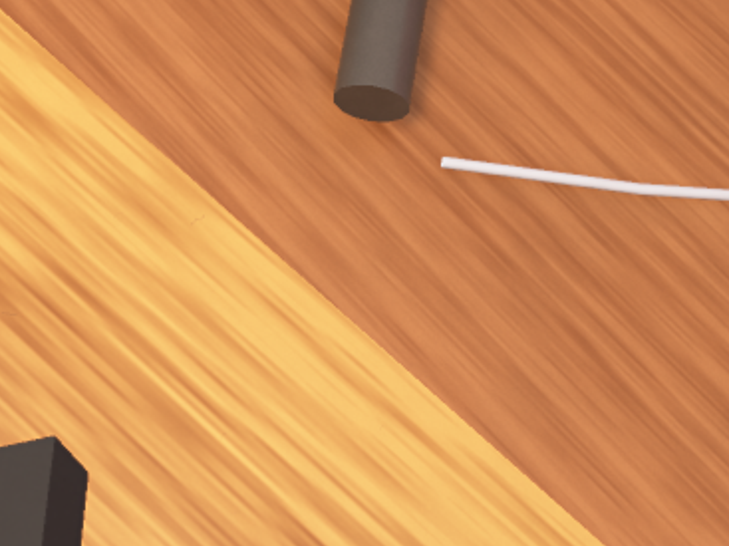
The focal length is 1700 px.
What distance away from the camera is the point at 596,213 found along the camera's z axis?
56.2 centimetres

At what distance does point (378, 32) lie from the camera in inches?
21.24

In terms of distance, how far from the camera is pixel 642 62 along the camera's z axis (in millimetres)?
585

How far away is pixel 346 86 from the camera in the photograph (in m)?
0.536
